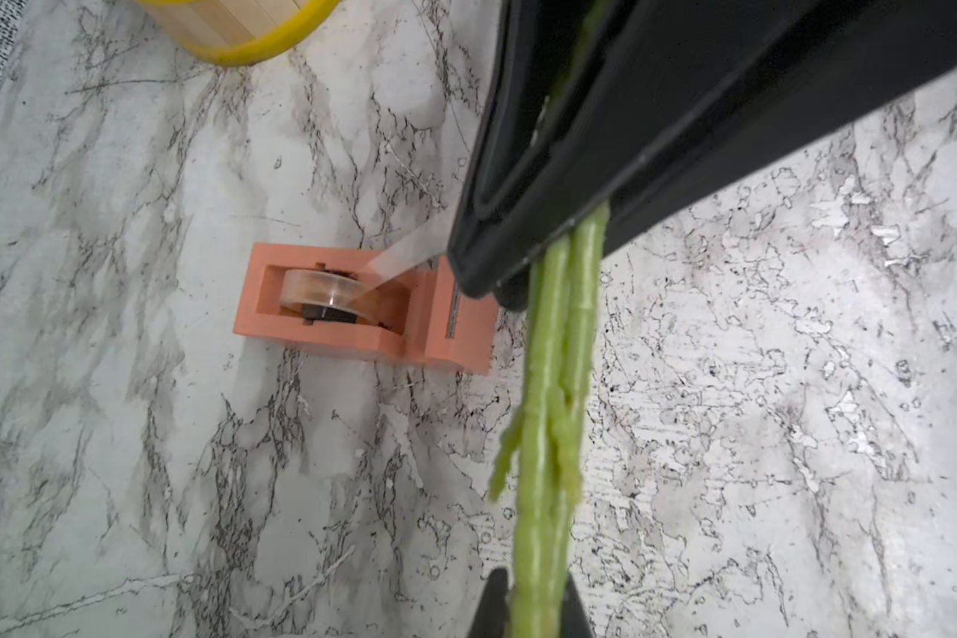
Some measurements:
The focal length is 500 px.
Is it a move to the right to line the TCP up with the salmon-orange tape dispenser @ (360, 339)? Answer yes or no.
No
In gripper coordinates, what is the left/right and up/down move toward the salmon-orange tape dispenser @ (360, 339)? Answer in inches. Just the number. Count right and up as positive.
[-2.7, -0.9]
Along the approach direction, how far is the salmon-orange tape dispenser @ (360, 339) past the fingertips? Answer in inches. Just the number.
5.1
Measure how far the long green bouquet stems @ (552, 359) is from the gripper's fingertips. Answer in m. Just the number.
0.048
